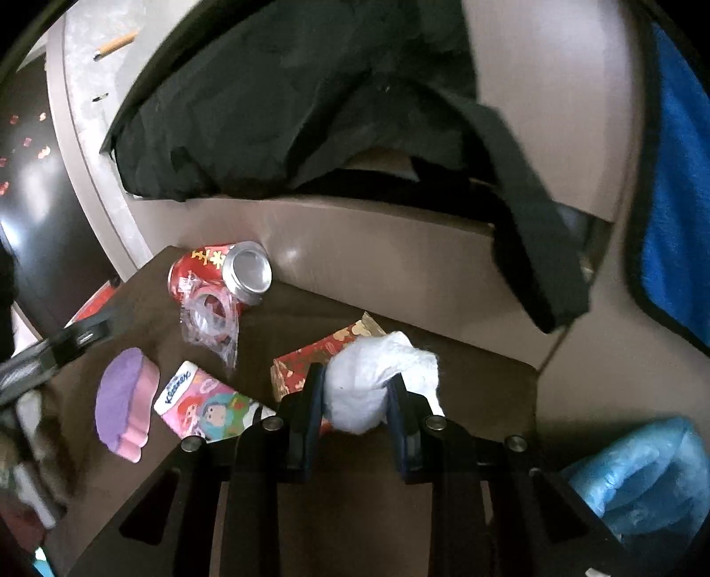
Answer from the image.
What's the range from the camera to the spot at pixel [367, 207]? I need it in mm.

170mm.

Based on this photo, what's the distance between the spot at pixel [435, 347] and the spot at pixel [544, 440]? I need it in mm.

171mm.

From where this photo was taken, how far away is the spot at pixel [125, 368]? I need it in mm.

184mm.

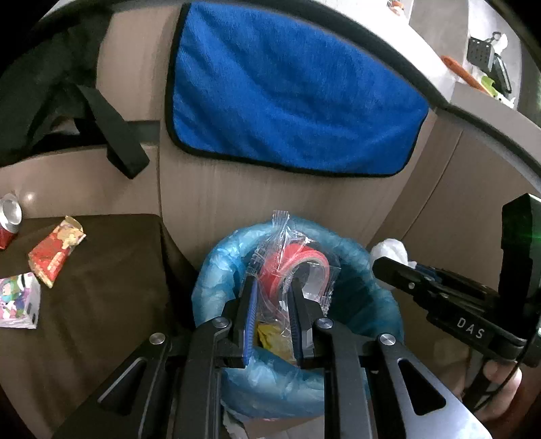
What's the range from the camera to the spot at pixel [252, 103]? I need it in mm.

173mm.

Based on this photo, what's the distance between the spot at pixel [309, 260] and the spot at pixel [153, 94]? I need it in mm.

207mm.

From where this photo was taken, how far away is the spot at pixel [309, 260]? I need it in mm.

141mm.

